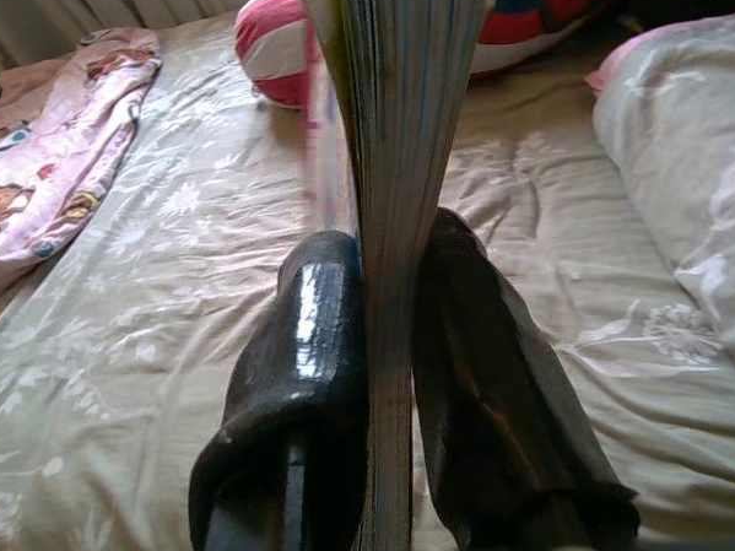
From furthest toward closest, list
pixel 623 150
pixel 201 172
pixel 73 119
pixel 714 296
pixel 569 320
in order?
pixel 73 119
pixel 201 172
pixel 623 150
pixel 569 320
pixel 714 296

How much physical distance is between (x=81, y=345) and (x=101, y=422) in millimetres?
142

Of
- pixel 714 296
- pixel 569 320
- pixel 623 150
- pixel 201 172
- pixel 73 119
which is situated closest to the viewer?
pixel 714 296

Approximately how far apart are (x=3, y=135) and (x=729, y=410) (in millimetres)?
1443

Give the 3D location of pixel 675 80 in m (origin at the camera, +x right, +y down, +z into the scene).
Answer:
(0.330, -0.209, 0.515)

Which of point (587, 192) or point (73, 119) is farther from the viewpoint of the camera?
point (73, 119)

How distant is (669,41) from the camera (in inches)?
22.05

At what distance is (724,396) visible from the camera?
37.1 centimetres

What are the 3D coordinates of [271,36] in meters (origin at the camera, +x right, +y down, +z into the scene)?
(-0.161, -0.399, 0.810)

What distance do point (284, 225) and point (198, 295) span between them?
0.153m

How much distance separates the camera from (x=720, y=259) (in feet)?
1.289

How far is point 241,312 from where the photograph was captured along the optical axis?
0.598 meters

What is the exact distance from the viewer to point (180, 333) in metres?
0.601

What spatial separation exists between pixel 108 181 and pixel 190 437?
0.612 meters

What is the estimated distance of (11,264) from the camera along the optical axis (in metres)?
0.739

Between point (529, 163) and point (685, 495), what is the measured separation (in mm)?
436

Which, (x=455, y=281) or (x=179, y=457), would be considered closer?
(x=455, y=281)

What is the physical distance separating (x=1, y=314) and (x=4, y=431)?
23.2 centimetres

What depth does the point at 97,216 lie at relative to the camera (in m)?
0.844

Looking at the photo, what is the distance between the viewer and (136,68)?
3.874ft

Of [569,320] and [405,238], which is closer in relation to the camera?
[405,238]

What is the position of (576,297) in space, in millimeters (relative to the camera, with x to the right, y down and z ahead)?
(206, 22, 482)

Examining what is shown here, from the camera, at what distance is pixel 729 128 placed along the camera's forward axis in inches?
17.47
